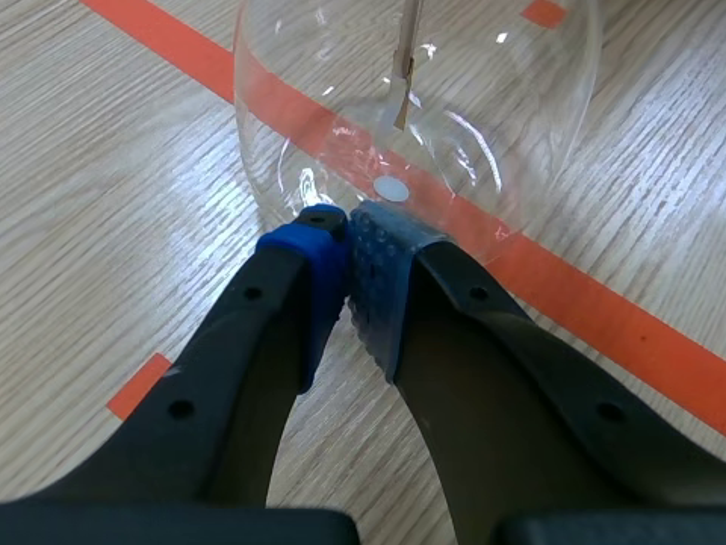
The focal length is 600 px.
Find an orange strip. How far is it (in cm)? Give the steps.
Pixel: (123, 398)
Opposite edges: (114, 414), (164, 357)
Size in the image = sqrt((164 - 114)^2 + (414 - 357)^2) = 76 px
True size: about 2.0 cm
Distance from the camera = focal length * true size / size in the image = 600 * 2.0 / 76 = 15.8 cm
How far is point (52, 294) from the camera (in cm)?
18.3
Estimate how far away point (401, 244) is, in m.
0.123
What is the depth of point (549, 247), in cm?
18.3
